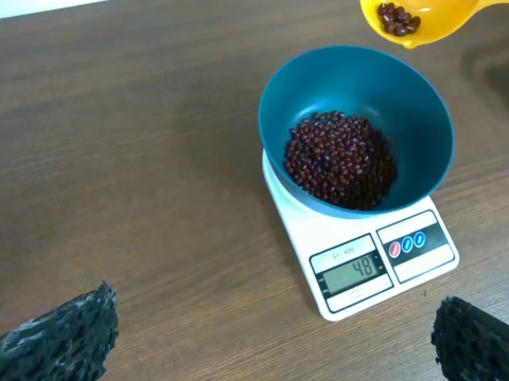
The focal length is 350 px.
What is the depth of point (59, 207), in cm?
34.5
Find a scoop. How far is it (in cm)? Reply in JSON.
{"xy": [444, 15], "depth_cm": 19.3}
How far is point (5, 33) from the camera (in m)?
0.431
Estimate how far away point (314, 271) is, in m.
0.321
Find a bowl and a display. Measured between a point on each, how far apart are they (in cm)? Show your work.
Bowl: at (352, 79), depth ≈ 35.2 cm
Display: at (357, 270), depth ≈ 32.6 cm
Gap across the image ≈ 18.9 cm
Depth gap = 35.2 - 32.6 = 2.6 cm
Total distance = sqrt(gap across the image^2 + depth gap^2) = sqrt(18.9^2 + 2.6^2) = 19.1 cm
